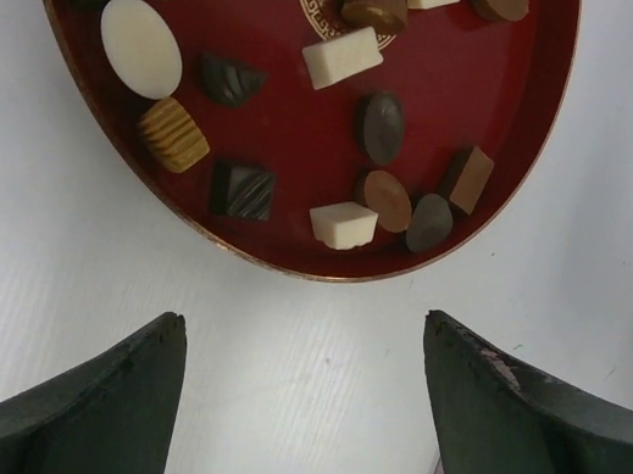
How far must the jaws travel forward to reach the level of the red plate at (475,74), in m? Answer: 0.204 metres
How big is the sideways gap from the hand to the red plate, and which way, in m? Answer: 0.103 metres to the right
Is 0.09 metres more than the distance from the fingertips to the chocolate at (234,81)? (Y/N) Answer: N
